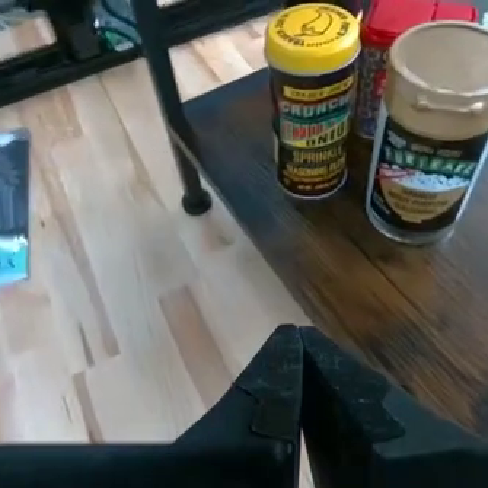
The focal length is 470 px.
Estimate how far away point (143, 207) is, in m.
0.480
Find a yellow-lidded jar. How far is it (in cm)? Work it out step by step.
Location: (312, 31)
Edge pixels: (273, 100), (353, 100)
Apparent size = 353 - 273 = 80 px
Real size ≈ 4.4 cm
Depth = focal length · real size / apparent size = 470 · 4.4 / 80 = 25.9 cm
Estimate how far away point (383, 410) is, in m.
0.066
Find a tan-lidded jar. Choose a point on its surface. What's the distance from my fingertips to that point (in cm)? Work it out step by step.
Where the fingertips would meet: at (302, 345), depth ≈ 10.9 cm
Tan-lidded jar: at (452, 72), depth ≈ 21.3 cm
Forward = object depth - fingertip depth = 21.3 - 10.9 = 10.4 cm
Right of the fingertips ≈ 7.8 cm
Down from the fingertips ≈ -10.6 cm
Distance = √(forward² + right² + down²) = √(10.4² + 7.8² + (-10.6)²) = 16.8 cm
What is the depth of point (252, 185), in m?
0.303
